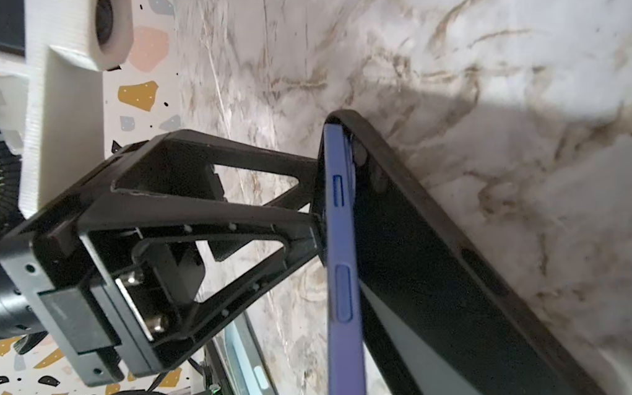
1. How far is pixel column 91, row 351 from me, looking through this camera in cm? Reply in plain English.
In camera coordinates, pixel column 91, row 351 has a depth of 15.8 cm.
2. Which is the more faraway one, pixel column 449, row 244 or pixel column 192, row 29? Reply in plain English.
Of pixel column 449, row 244 and pixel column 192, row 29, the camera is farther from pixel column 192, row 29.
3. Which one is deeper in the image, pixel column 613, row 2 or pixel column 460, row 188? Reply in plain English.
Of pixel column 460, row 188 and pixel column 613, row 2, the one sitting further away is pixel column 460, row 188.
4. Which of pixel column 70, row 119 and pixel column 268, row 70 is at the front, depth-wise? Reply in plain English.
Of pixel column 70, row 119 and pixel column 268, row 70, the camera is closer to pixel column 70, row 119.
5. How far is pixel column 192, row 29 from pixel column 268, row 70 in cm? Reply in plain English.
The distance separating pixel column 192, row 29 and pixel column 268, row 70 is roughly 24.0 cm.
